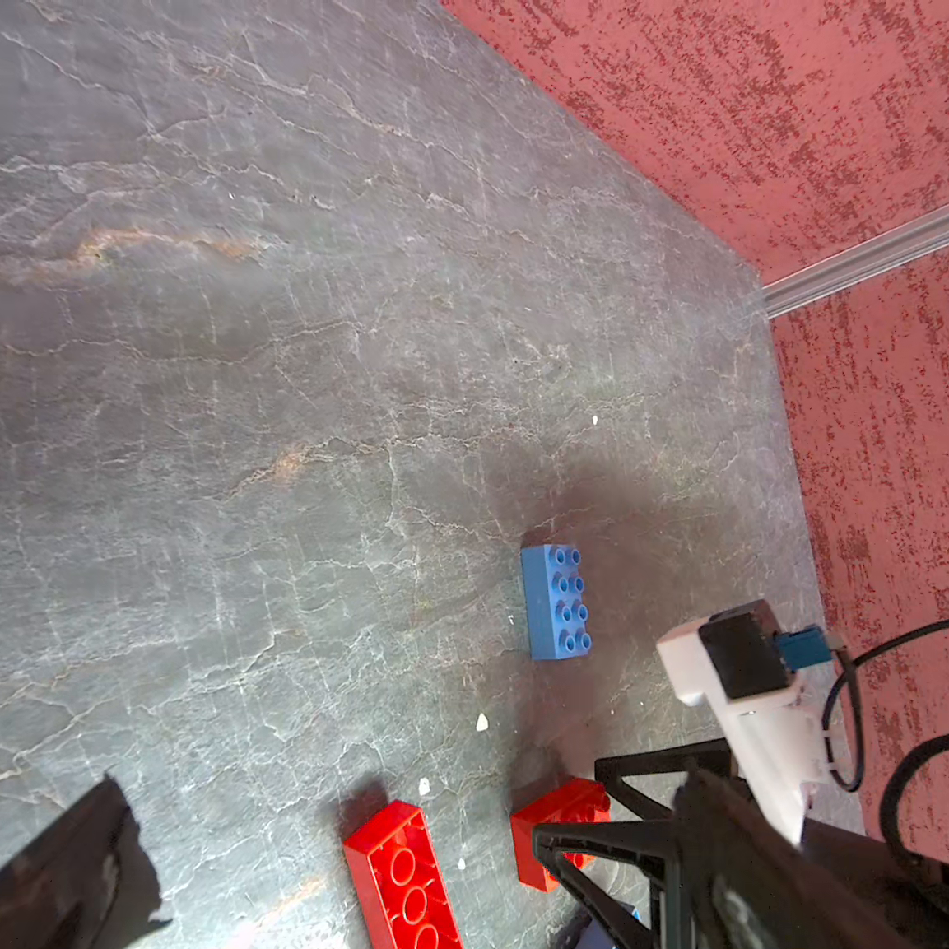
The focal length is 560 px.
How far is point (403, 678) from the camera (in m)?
0.278
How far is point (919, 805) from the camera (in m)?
0.630
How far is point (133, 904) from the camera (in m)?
0.098
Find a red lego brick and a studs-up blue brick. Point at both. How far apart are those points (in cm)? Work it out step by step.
Red lego brick: pixel (390, 858), depth ≈ 23.2 cm
Studs-up blue brick: pixel (550, 564), depth ≈ 33.7 cm
Offset in the image plane ≈ 13.9 cm
Depth offset = 33.7 − 23.2 = 10.5 cm
Total distance = √(offset in the image plane² + depth offset²) = √(13.9² + 10.5²) = 17.4 cm
